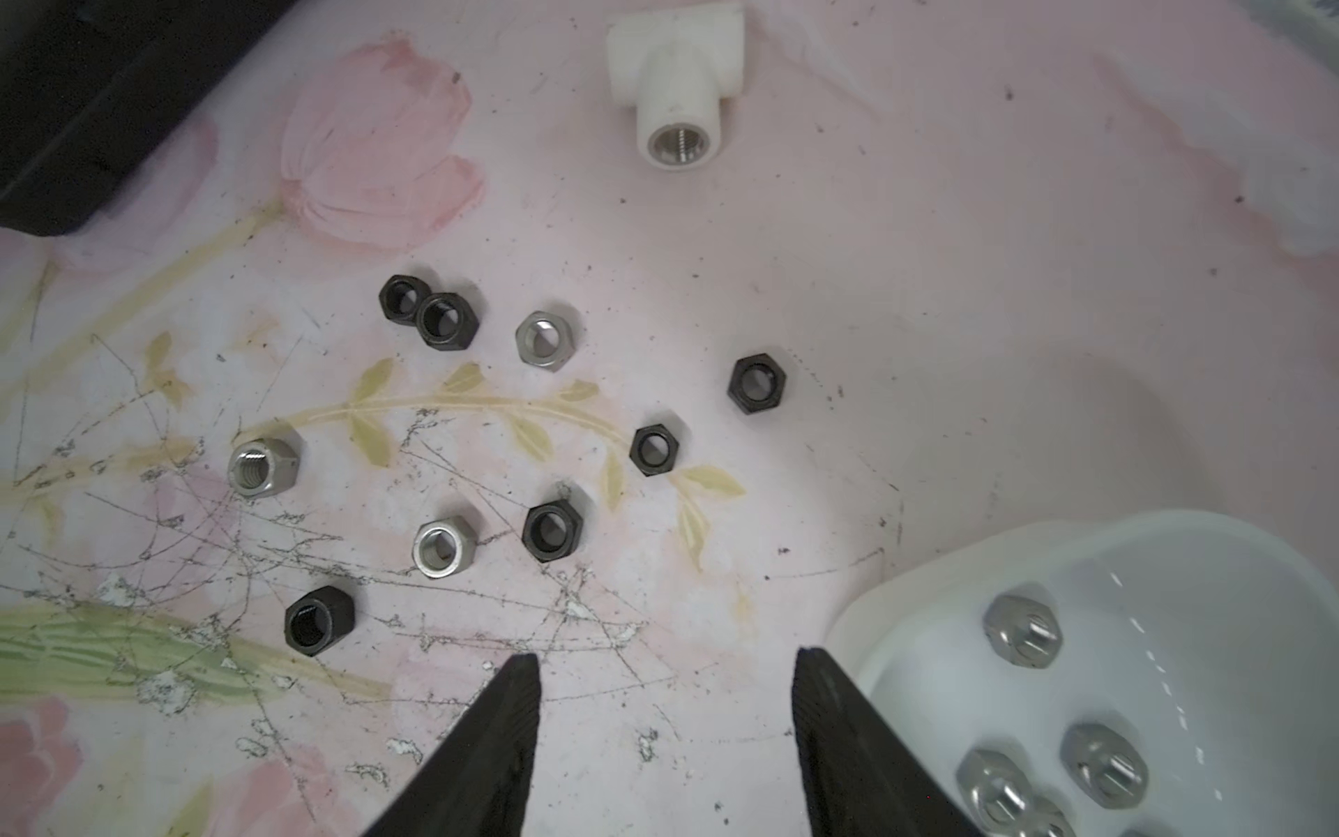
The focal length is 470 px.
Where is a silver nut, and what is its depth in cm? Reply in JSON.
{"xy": [262, 466], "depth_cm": 22.8}
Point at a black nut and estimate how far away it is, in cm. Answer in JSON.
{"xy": [318, 617], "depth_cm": 22.1}
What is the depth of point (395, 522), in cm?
22.6
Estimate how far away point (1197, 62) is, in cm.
23.5
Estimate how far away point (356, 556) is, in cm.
22.5
